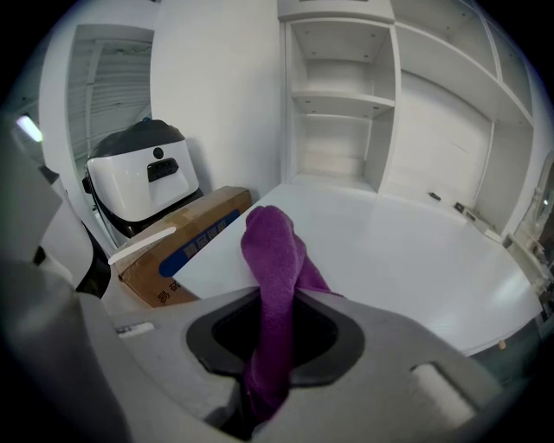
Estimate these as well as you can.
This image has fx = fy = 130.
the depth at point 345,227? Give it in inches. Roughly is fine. Point 345,227 has a depth from the camera of 8 in.
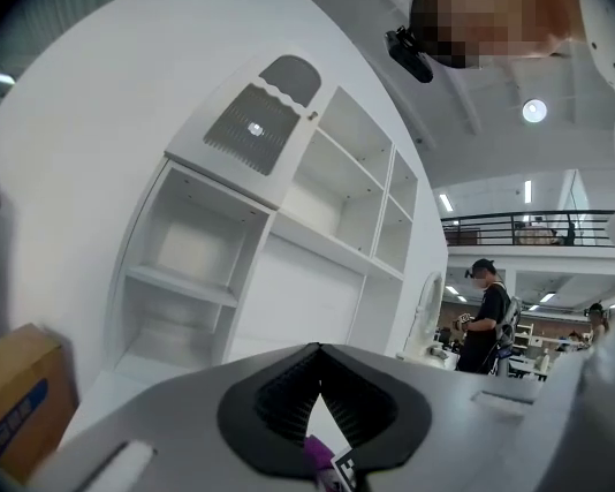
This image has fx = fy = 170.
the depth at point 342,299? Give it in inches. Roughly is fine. Point 342,299 has a depth from the camera of 35 in.
